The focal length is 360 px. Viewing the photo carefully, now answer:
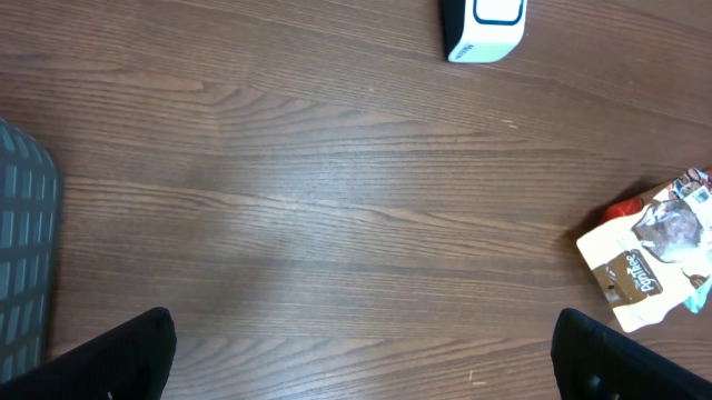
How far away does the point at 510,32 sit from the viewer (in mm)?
457

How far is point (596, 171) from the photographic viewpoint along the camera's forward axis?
56.5cm

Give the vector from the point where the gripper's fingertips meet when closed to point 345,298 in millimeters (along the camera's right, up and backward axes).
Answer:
(-15, -85, -345)

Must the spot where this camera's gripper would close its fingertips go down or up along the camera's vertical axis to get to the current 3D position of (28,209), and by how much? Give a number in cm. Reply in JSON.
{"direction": "up", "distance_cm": 2.7}

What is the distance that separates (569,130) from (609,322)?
0.999 ft

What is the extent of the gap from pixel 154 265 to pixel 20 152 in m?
0.160

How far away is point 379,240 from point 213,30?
1.047ft

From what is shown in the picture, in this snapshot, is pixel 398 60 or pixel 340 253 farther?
pixel 398 60

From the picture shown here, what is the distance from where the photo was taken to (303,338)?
424 mm

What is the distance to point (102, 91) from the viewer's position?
381mm

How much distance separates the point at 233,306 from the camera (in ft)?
1.329

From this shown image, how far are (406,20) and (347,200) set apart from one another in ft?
0.851

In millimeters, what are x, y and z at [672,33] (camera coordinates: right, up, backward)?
(553, 295, -631)

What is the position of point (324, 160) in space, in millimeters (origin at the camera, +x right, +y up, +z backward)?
(-42, 49, -444)

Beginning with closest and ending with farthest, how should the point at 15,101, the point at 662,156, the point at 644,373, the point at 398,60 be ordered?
the point at 644,373
the point at 15,101
the point at 398,60
the point at 662,156

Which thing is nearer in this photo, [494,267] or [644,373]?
[644,373]

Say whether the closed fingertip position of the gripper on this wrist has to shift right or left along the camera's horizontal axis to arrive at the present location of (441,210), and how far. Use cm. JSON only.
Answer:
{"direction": "right", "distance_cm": 11.1}

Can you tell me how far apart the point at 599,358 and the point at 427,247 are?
1.324 ft

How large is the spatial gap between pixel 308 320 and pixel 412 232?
0.169 metres

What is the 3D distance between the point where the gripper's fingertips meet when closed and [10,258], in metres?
0.320

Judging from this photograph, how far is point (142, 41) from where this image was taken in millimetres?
395

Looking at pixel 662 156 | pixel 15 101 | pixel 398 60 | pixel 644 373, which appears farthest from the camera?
pixel 662 156

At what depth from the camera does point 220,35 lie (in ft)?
1.374

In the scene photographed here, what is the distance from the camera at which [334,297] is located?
43.7 centimetres

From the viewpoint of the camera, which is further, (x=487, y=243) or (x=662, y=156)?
(x=662, y=156)

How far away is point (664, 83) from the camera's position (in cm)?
61.9

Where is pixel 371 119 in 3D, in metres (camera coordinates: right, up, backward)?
(0.016, 0.104, -0.464)
